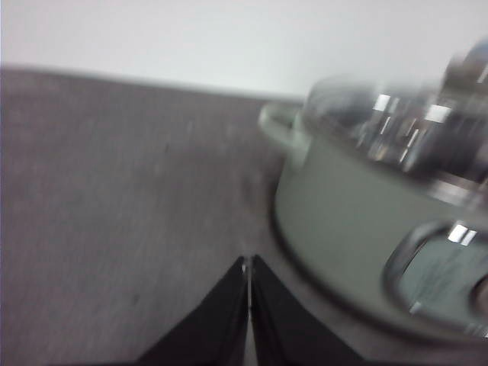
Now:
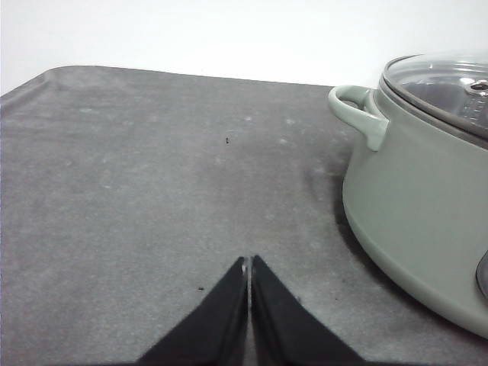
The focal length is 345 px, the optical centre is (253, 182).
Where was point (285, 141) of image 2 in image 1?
[224, 149]
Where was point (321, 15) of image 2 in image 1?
[259, 29]
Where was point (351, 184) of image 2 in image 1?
[283, 194]
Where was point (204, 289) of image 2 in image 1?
[145, 295]
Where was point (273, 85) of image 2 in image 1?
[214, 92]
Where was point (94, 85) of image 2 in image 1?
[25, 85]
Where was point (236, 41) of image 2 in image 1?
[177, 48]
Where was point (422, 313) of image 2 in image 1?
[341, 306]
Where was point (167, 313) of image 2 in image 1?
[107, 320]
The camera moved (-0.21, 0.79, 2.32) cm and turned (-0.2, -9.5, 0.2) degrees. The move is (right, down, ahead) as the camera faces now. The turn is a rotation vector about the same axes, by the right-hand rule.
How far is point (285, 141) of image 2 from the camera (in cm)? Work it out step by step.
Match in image 1: (224, 149)
Lens distortion: small
Without the rotation = (224, 149) rotated by (0.2, 9.5, -0.2) degrees = (281, 148)
Disparity in y = 148 - 141 = 7 px, too small to triangulate
Estimated depth: about 48.7 cm
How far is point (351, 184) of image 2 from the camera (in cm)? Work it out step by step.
Match in image 1: (283, 194)
Lens distortion: small
Without the rotation = (283, 194) rotated by (0.2, 9.5, -0.2) degrees = (342, 193)
Disparity in x = 342 - 351 = -9 px, too small to triangulate
Estimated depth: about 29.5 cm
